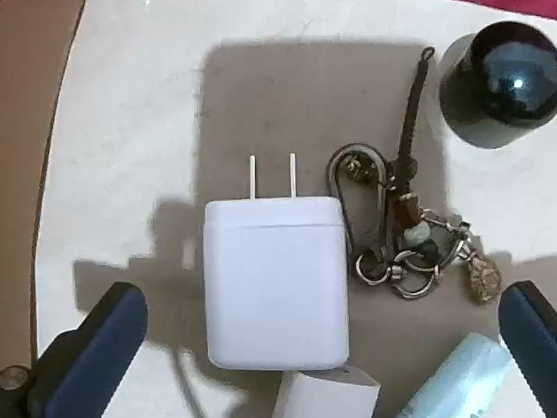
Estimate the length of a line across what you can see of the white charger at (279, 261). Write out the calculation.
Real size ≈ 4.1 cm
Edges: (203, 264), (345, 260)
Size in the image = √((345 − 203)² + (264 − 260)²) = 142 px
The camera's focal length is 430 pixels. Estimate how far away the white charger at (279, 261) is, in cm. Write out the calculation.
Depth = focal length × real size / size in the image = 430 × 4.1 / 142 = 12.4 cm
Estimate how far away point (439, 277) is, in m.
0.142
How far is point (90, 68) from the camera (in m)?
0.160
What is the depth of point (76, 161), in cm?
15.0
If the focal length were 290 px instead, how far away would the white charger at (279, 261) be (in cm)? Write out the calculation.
Depth = focal length × real size / size in the image = 290 × 4.1 / 142 = 8.4 cm
